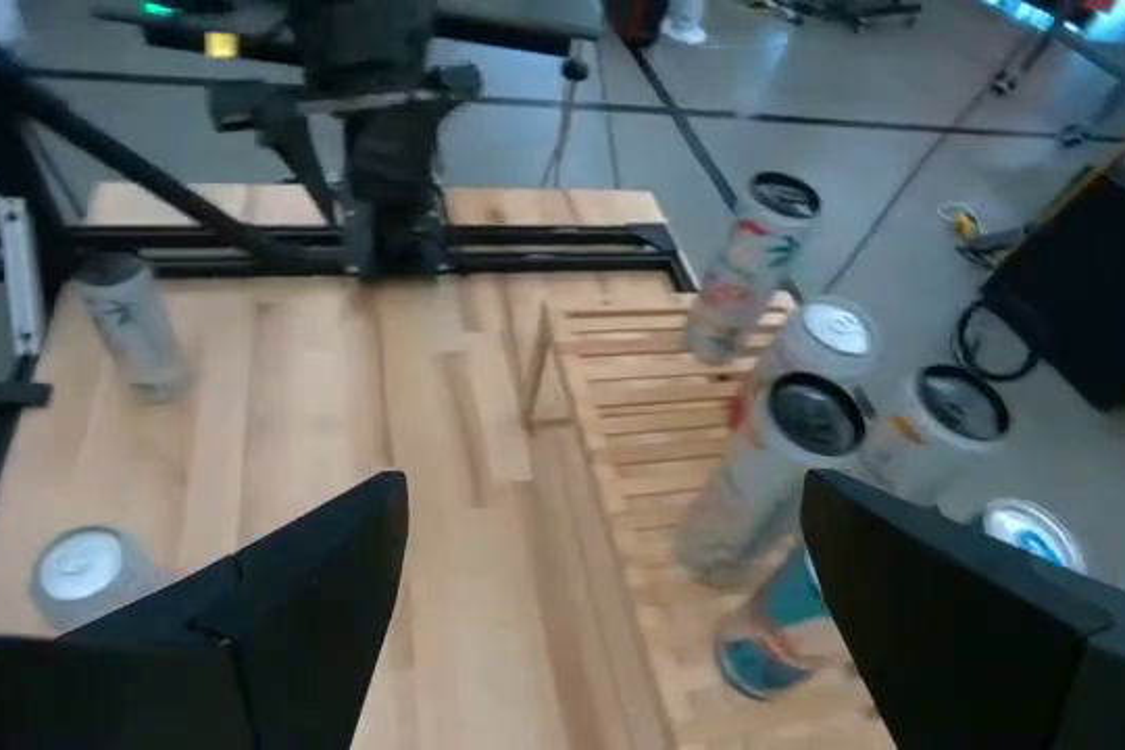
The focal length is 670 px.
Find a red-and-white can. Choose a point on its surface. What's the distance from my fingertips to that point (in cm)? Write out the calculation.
Where the fingertips would meet: pixel (613, 494), depth: about 10.9 cm
Red-and-white can: pixel (778, 207), depth: about 47.7 cm
Ahead = object depth - fingertip depth = 47.7 - 10.9 = 36.8 cm
Right of the fingertips: about 15.3 cm
Down from the fingertips: about -14.1 cm
Straight-line distance = sqrt(ahead^2 + right^2 + down^2) = sqrt(36.8^2 + 15.3^2 + (-14.1)^2) = 42.3 cm
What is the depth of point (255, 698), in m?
0.061
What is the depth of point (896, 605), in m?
0.082
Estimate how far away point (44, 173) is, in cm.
65.9
